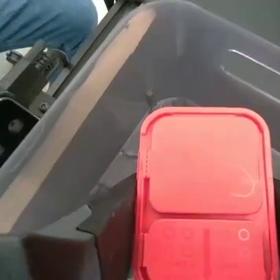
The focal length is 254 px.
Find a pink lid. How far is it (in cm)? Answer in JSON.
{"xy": [153, 233], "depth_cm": 8.2}
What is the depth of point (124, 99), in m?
0.187
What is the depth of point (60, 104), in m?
0.185
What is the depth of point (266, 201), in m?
0.084
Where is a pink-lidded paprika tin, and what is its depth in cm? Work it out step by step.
Location: (205, 175)
Opposite edges: (137, 193), (274, 193)
Apparent span = 274 - 137 = 137 px
Physical span ≈ 4.7 cm
Distance = focal length × physical span / apparent span = 254 × 4.7 / 137 = 8.7 cm
